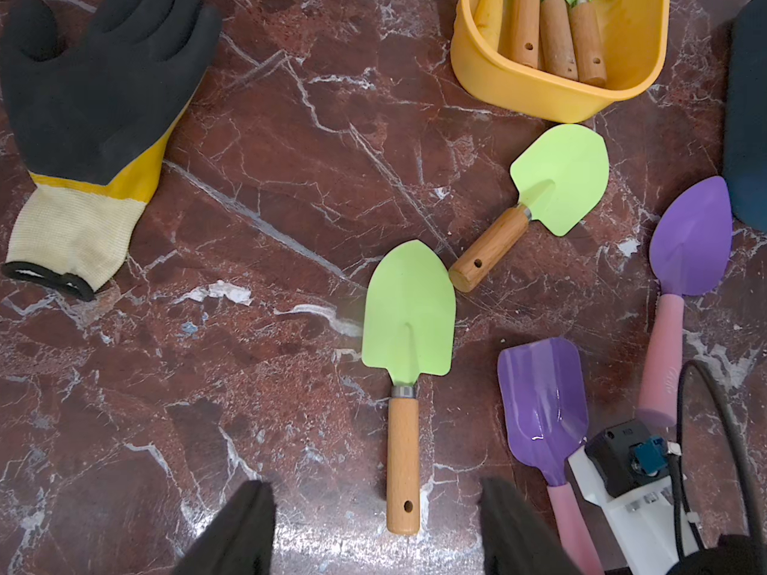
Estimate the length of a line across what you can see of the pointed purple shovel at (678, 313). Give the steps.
Physical size ≈ 20.6 cm
Opposite edges: (660, 425), (701, 181)
Size in pixels = √((701 - 660)² + (425 - 181)²) = 247 px
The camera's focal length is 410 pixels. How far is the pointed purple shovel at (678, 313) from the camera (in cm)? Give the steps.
Depth = focal length · physical size / size in pixels = 410 · 20.6 / 247 = 34.2 cm
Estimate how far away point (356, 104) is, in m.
0.34
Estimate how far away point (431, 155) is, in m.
0.34
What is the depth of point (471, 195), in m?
0.34
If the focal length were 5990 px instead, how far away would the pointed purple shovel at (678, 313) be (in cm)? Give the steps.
Depth = focal length · physical size / size in pixels = 5990 · 20.6 / 247 = 499.6 cm
